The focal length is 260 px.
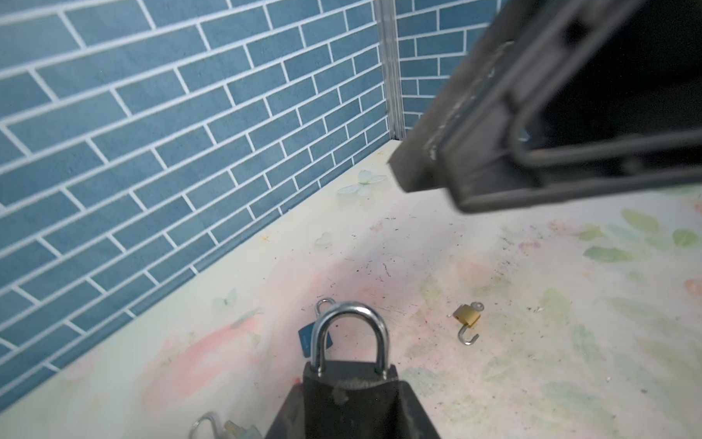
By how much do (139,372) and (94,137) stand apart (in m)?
0.324

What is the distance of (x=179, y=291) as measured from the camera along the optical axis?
47.4cm

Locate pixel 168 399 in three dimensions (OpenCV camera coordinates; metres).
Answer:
(-0.236, 0.217, 0.315)

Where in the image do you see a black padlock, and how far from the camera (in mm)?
(351, 408), 78 mm

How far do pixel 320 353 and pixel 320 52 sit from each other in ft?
2.084

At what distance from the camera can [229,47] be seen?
1.560 ft

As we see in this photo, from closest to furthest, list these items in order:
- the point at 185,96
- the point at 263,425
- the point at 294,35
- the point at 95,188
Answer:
the point at 263,425, the point at 95,188, the point at 185,96, the point at 294,35

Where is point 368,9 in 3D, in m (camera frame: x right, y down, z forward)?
(0.039, -0.453, 0.651)

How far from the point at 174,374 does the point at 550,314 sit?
485 millimetres

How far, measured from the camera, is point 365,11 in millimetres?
648

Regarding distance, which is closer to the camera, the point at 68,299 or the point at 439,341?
the point at 439,341

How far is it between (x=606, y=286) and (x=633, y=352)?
78 mm

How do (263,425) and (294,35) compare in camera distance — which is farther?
(294,35)

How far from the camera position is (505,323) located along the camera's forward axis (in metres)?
0.296

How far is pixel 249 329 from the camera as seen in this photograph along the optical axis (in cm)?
37.1

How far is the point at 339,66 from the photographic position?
0.636 meters

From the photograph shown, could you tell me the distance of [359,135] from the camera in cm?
73.6

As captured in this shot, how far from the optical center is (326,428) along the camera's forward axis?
0.079 meters
